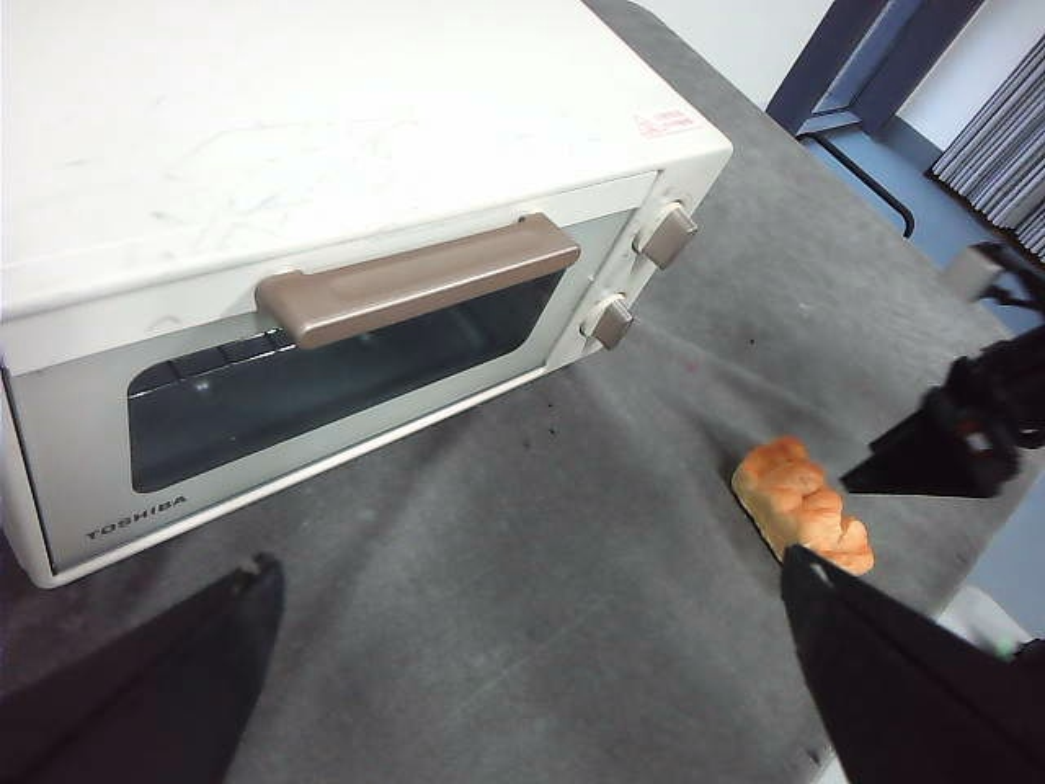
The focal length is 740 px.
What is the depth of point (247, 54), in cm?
29.1
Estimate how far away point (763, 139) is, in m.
0.929
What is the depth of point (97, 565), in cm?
32.8
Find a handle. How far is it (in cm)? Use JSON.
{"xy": [361, 298], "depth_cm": 25.3}
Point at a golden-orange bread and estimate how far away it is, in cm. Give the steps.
Pixel: (778, 482)
Edges: (768, 542), (834, 492)
Size in pixels = sqrt((834 - 768)**2 + (542 - 492)**2) = 83 px
True size ~ 5.5 cm
Distance = focal length * true size / size in pixels = 740 * 5.5 / 83 = 49.0 cm
